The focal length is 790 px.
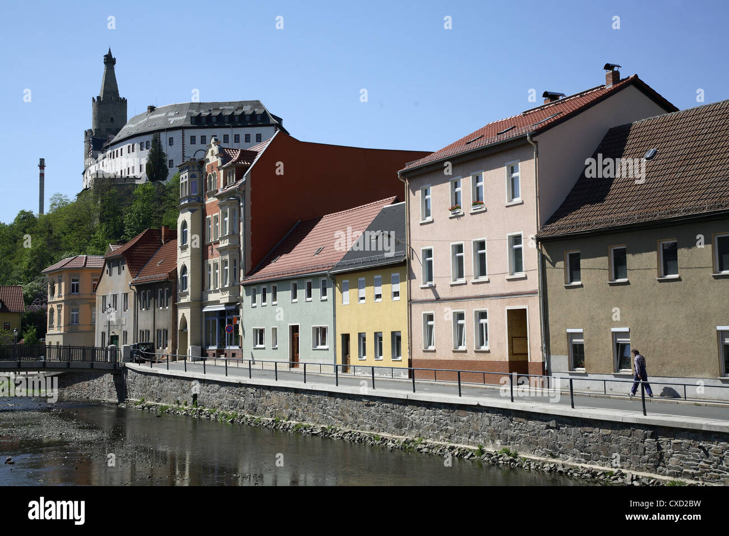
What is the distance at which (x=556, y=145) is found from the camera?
28625 mm

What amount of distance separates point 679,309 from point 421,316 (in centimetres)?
1243

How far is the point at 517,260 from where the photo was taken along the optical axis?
2906cm

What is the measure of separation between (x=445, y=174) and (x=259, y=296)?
17514 millimetres

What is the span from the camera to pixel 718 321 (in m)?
22.1

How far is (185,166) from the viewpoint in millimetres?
53781

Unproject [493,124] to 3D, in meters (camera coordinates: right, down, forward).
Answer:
(5.67, -6.28, 34.78)

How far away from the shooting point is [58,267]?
74000 mm

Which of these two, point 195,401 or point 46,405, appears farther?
point 46,405

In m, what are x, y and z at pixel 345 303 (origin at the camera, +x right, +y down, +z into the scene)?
(-0.94, 1.70, 38.50)

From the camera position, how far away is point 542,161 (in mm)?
28219

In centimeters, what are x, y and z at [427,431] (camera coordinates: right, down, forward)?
(188, 488, 2367)

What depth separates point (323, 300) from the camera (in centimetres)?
4031

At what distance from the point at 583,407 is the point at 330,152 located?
33.6m

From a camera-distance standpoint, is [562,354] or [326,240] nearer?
[562,354]

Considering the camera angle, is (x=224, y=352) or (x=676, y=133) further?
(x=224, y=352)

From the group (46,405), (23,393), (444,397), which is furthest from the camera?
(23,393)

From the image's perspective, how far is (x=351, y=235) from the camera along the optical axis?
41.4m

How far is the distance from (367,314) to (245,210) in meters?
14.0

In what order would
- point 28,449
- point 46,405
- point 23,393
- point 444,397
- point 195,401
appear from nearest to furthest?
point 444,397, point 28,449, point 195,401, point 46,405, point 23,393

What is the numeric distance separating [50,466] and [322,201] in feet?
93.2

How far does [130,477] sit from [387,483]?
7504 mm

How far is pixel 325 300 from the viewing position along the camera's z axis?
4019 centimetres
